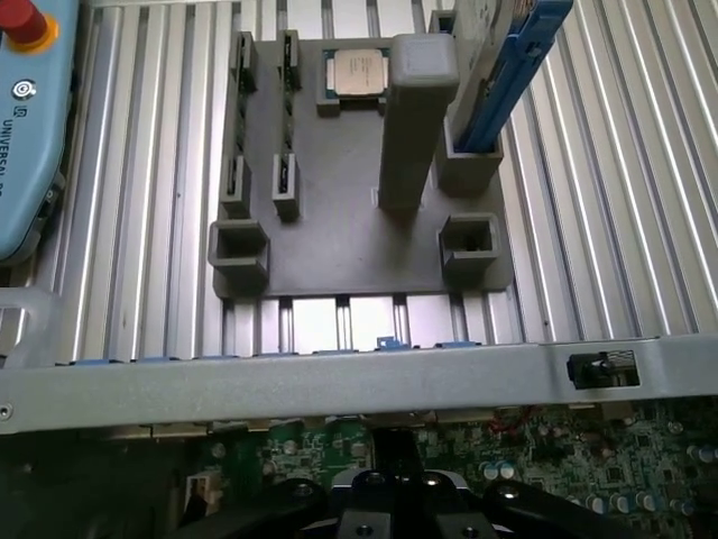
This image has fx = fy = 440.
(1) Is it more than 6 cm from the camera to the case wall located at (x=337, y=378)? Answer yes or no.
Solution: Yes
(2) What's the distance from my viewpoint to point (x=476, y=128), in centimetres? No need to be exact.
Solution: The camera is 27 cm from point (x=476, y=128).
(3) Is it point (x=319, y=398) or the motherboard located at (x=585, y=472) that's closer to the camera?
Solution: Point (x=319, y=398), it seems.
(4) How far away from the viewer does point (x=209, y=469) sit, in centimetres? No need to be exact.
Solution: I'd say 25 cm.
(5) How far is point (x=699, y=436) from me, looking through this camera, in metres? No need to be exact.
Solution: About 0.26 m from the camera.
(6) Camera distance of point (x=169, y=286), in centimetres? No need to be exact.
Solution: The camera is 31 cm from point (x=169, y=286).
